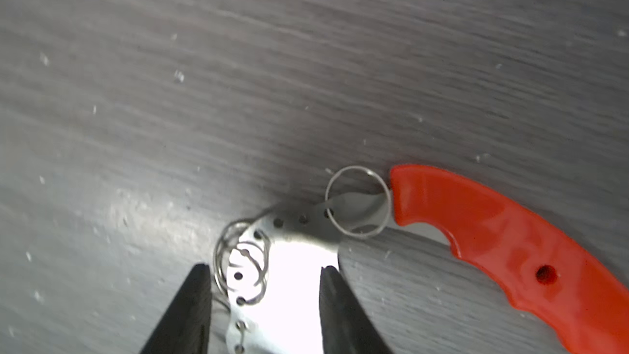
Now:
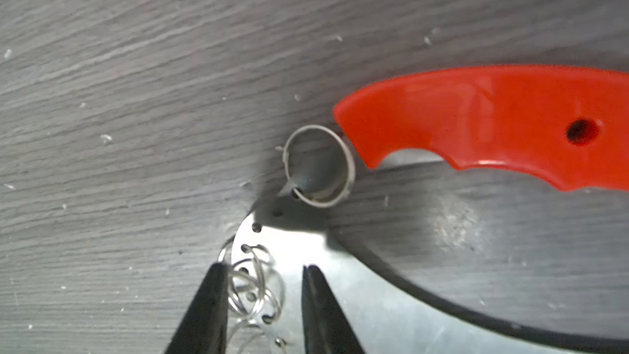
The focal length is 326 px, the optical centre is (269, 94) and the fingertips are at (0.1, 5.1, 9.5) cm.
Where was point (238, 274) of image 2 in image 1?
[238, 252]
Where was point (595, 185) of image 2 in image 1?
[534, 314]
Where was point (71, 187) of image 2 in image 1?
[113, 97]
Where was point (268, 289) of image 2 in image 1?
[264, 277]
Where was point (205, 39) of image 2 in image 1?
[318, 55]
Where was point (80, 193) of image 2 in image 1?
[120, 107]
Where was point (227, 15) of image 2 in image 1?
[347, 50]
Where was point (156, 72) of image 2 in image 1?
[261, 53]
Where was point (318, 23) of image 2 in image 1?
[411, 99]
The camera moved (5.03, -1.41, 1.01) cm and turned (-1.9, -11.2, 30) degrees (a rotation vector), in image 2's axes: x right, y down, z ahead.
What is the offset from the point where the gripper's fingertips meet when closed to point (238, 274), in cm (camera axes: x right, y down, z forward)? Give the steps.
Match in image 1: (238, 252)
Lens distortion: small
Without the rotation = (238, 252) rotated by (1.9, 11.2, -30) degrees = (380, 221)
Parallax in x = 380 − 238 = 142 px
Pixels from centre = 380 − 269 = 111 px
Depth = (focal length × move right − pixels from centre × move ahead) ÷ parallax = (326 × 5.03 − 111 × 1.01) ÷ 142 = (1639.78 − 112.11) ÷ 142 = 1527.67 ÷ 142 = 10.8 cm
Right of the camera ≈ -1.0 cm
Down from the camera ≈ 5.6 cm
From the fingertips = (right, down, depth) − fingertips = (-1.0, 5.6, 10.8) − (0.1, 5.1, 9.5) = (-1.1, 0.5, 1.3) cm
Would the fingertips close on that exact spot? maybe
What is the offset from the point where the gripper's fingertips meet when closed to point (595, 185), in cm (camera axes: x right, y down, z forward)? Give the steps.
Match in image 1: (534, 314)
Lens distortion: small
Without the rotation = (534, 314) rotated by (1.9, 11.2, -30) degrees = (753, 135)
Parallax in x = 753 − 595 = 158 px
Pixels from centre = 753 − 269 = 484 px
Depth = (focal length × move right − pixels from centre × move ahead) ÷ parallax = (326 × 5.03 − 484 × 1.01) ÷ 158 = (1639.78 − 488.84) ÷ 158 = 1150.94 ÷ 158 = 7.3 cm
Right of the camera = (x − centre x) × depth ÷ focal length = (595 − 269) × 7.3 ÷ 326 = 7.3 cm
Down from the camera = (y − centre y) × depth ÷ focal length = (185 − 94) × 7.3 ÷ 326 = 2.0 cm
From the fingertips = (right, down, depth) − fingertips = (7.3, 2.0, 7.3) − (0.1, 5.1, 9.5) = (7.2, -3.1, -2.2) cm
Would the fingertips close on that exact spot? no
